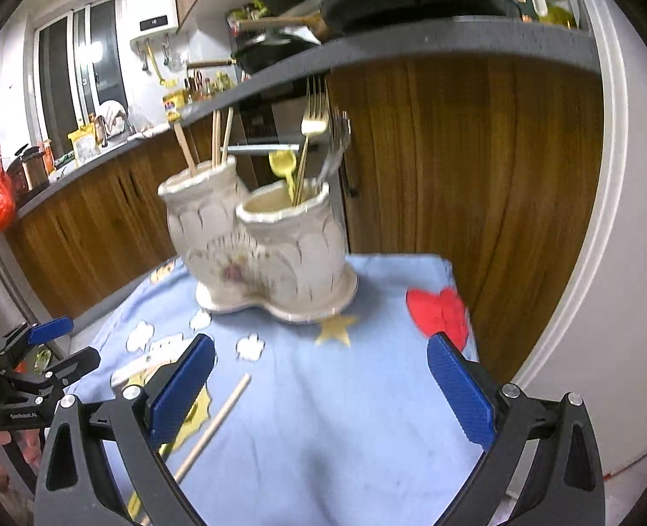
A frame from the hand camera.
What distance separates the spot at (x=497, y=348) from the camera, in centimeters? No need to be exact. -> 37
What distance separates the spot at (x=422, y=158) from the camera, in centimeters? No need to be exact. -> 34
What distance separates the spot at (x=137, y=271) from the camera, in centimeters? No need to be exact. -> 118
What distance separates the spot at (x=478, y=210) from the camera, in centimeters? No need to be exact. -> 31
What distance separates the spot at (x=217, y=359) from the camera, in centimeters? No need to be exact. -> 23
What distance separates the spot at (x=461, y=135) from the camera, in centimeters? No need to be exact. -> 28
